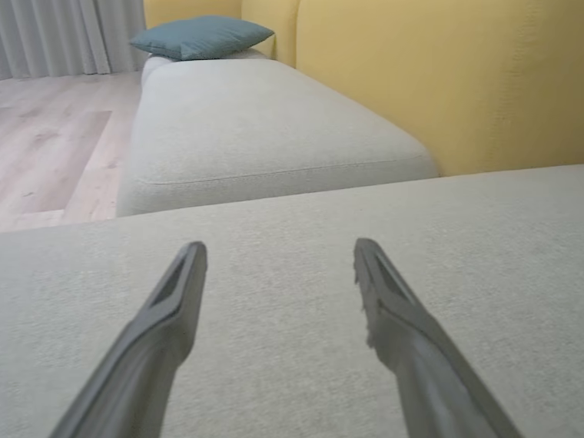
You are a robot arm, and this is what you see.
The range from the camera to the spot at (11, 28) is 2.918 m.
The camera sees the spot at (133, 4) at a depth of 3.111 m.
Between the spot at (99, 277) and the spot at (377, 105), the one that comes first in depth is the spot at (99, 277).
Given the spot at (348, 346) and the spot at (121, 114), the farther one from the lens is the spot at (121, 114).
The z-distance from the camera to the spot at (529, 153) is 0.645 m.
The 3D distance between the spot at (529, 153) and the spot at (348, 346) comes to 0.581 m.
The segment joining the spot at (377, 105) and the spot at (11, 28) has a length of 3.461 m.
